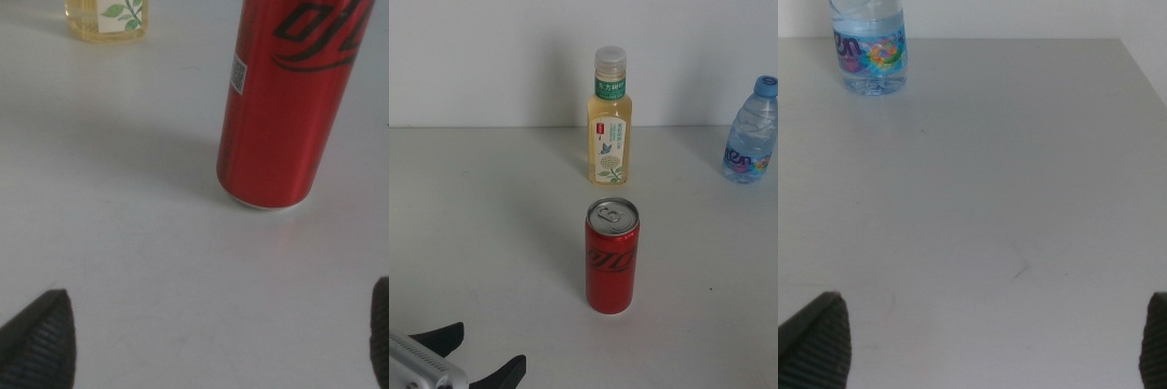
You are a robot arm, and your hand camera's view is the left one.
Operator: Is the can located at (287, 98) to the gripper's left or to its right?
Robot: right
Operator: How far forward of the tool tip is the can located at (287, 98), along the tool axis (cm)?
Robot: about 12.7 centimeters
